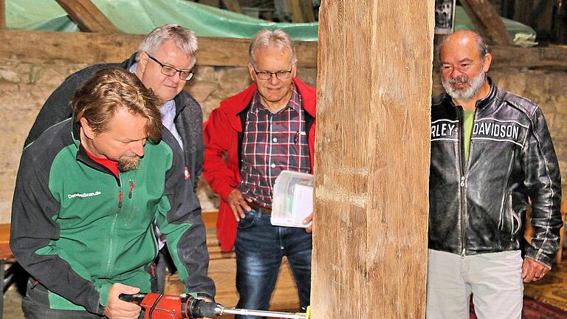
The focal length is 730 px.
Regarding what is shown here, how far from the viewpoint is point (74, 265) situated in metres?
2.37

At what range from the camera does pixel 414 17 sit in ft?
5.85

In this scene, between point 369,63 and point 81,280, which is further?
point 81,280

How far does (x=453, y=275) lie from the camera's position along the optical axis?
327cm

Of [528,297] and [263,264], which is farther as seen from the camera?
[528,297]

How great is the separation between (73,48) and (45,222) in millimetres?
3035

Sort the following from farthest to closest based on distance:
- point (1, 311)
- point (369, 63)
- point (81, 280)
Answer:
1. point (1, 311)
2. point (81, 280)
3. point (369, 63)

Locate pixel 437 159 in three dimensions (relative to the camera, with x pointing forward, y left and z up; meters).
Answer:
(3.32, -0.70, 0.00)

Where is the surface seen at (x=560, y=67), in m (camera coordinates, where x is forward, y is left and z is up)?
(6.39, -2.42, 0.80)

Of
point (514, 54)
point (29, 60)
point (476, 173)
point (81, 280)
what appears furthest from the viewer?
point (514, 54)

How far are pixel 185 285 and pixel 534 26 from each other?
5344 millimetres

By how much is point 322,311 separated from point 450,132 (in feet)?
5.06

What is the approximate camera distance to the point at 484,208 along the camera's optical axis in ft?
10.6

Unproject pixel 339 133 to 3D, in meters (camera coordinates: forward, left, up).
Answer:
(1.88, -0.14, 0.07)

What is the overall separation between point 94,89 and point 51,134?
0.22 metres

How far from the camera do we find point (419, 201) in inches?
73.2

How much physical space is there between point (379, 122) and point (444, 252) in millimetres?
1689

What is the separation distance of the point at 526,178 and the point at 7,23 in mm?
3606

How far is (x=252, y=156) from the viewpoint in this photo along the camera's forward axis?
3545 mm

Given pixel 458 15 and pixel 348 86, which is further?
pixel 458 15

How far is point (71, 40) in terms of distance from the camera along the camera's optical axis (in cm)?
506

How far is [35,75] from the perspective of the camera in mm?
5133

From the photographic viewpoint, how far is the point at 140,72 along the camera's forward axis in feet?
10.0
